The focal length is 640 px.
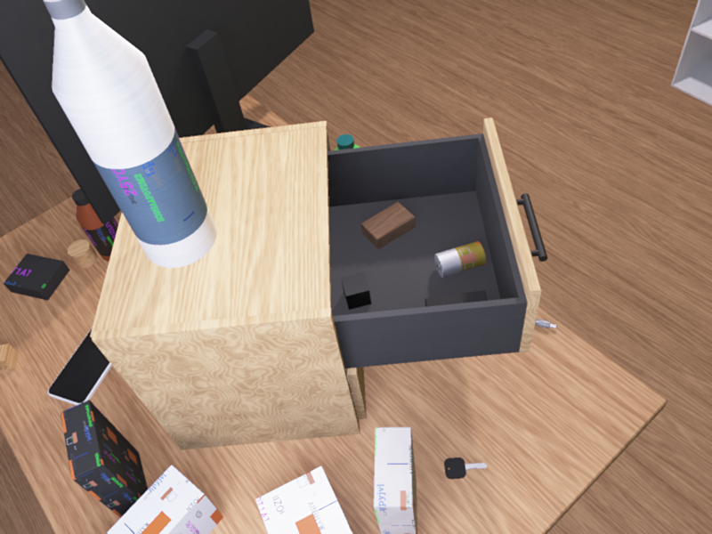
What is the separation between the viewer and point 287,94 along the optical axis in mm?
2477

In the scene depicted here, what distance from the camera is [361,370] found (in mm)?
907

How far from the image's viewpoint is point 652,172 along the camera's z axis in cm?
201.5

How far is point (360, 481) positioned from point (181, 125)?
679mm

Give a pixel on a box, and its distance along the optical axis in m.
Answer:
(395,481), 0.690 m

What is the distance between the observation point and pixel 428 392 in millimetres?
936

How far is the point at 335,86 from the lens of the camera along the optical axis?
247.5 centimetres

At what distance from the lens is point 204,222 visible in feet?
2.391

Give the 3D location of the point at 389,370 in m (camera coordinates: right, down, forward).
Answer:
(0.050, 0.156, 0.966)

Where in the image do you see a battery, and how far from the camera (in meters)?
(460, 259), 0.844 meters

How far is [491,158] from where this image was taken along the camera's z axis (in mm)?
838

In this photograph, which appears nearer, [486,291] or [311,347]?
[311,347]

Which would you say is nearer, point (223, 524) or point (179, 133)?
point (223, 524)

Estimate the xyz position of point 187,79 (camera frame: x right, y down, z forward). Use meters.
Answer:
(-0.291, -0.323, 1.104)

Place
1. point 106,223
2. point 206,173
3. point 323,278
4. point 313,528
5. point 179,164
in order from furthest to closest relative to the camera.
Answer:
point 106,223 → point 206,173 → point 313,528 → point 323,278 → point 179,164

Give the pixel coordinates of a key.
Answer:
[459,467]

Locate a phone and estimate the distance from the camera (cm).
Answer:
(81,374), 101.2 cm

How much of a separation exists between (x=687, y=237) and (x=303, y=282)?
1.523 metres

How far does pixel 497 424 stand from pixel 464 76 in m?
1.808

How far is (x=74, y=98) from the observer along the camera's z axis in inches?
22.12

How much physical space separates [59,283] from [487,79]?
1776mm
